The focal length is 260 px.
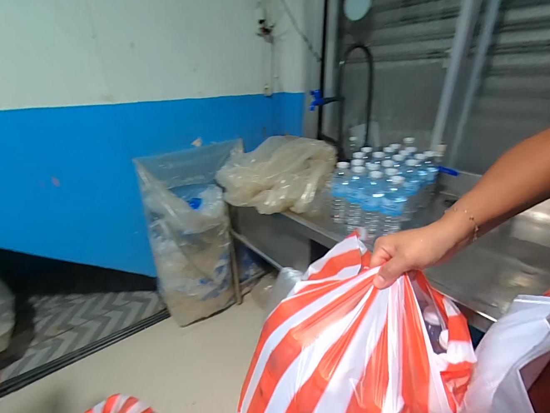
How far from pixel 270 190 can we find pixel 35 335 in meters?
1.689

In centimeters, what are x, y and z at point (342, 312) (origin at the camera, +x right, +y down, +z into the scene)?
(8.7, 13.6, 34.3)

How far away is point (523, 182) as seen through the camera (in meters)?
0.333

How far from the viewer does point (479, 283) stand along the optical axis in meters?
0.875

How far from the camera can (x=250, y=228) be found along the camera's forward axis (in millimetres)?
1319

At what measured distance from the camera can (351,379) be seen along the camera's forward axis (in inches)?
11.45

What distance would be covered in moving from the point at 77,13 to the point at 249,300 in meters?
1.639

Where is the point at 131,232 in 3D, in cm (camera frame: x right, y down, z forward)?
(-75.3, 13.8, 138.6)

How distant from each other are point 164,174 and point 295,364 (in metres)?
1.228

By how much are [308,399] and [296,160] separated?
0.850 m

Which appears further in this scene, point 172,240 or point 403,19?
point 403,19

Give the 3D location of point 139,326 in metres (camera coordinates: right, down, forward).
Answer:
(-0.776, 0.686, 1.512)

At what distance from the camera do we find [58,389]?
1.276 m

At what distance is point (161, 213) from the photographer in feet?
4.167

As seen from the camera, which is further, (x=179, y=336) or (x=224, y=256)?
(x=179, y=336)

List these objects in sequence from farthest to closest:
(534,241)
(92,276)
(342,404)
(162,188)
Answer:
(92,276) → (162,188) → (534,241) → (342,404)

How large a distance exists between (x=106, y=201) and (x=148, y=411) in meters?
0.995

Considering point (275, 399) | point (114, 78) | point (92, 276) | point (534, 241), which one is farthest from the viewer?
point (92, 276)

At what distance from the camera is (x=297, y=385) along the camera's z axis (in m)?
0.313

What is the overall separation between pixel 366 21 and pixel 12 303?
230.6cm

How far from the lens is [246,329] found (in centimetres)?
164.5

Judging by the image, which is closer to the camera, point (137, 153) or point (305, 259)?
point (305, 259)

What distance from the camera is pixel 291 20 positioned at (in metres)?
1.310
